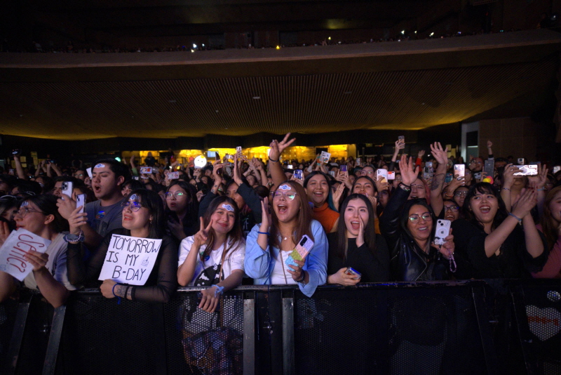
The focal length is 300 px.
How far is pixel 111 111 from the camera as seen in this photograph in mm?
16672

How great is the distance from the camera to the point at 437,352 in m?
1.71

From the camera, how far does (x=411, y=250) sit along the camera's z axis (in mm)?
2234

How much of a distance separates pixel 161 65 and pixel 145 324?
13410 millimetres

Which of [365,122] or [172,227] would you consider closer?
[172,227]

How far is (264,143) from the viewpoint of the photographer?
2114 centimetres

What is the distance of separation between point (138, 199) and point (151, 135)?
884 inches

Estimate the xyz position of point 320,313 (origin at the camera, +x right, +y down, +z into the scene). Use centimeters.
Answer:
(23, 72, 172)

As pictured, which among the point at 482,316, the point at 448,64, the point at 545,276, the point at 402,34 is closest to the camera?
the point at 482,316

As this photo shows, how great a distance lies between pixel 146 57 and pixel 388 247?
14100 millimetres

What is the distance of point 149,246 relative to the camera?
187cm

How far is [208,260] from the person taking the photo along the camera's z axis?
205 cm

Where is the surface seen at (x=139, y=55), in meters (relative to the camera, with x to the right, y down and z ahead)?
(-6.18, -5.75, 13.18)

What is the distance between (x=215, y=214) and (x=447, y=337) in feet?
5.20

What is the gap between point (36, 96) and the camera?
48.6 ft

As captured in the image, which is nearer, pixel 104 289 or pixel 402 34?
pixel 104 289

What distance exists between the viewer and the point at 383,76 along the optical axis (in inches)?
527

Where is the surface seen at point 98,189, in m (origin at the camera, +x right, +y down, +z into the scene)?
(-1.66, 0.02, 2.75)

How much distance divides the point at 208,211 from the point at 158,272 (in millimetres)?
519

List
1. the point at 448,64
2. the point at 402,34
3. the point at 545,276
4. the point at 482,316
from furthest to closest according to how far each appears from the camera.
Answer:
the point at 402,34
the point at 448,64
the point at 545,276
the point at 482,316

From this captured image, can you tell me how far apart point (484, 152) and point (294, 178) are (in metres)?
16.4

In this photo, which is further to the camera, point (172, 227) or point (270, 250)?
point (172, 227)

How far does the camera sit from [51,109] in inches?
642
